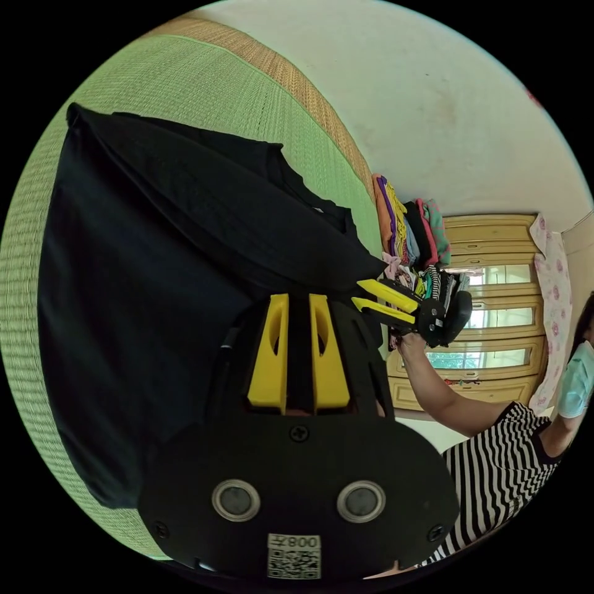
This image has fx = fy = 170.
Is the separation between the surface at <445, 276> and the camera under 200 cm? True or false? True
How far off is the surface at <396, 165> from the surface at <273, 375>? Approx. 112.0 cm
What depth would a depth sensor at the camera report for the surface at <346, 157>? Approx. 42.3 cm
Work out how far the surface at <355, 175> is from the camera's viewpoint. Approx. 48.6 cm
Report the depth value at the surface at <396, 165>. Approx. 67.8 cm
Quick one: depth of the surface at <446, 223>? Approx. 112.6 cm
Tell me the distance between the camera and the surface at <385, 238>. Approx. 70.5 cm
